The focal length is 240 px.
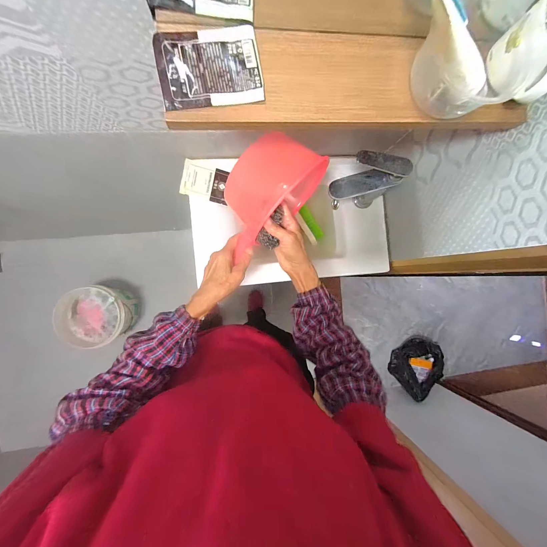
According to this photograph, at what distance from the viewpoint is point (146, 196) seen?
1528 mm

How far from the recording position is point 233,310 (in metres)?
1.369

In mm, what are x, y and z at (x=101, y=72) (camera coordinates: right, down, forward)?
(-230, -269, 323)

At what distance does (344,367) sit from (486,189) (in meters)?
0.359

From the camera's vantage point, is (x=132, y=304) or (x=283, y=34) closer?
(x=283, y=34)

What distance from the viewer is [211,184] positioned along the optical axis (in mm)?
577

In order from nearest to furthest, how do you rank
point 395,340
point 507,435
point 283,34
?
point 283,34, point 507,435, point 395,340

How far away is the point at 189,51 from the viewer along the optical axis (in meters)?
0.253

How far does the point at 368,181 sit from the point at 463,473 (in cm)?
139.1

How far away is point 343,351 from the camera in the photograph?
15.15 inches

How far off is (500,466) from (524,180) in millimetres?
1282

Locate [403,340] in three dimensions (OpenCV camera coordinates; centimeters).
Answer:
(75.2, 39.1, 140.1)

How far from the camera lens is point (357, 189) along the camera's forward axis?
19.03 inches

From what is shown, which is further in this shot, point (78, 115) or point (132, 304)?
point (132, 304)

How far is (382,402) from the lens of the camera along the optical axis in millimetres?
352

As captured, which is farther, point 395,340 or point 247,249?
point 395,340

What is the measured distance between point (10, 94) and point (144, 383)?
1.472 feet

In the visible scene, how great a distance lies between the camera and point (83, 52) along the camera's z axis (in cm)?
29.4

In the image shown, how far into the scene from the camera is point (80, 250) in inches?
47.52

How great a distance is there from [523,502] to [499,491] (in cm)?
7.4

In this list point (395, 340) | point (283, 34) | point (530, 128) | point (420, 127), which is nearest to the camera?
point (283, 34)

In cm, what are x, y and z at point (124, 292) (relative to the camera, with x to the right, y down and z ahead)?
(-71.1, 9.1, 115.2)

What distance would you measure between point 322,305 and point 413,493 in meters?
0.253
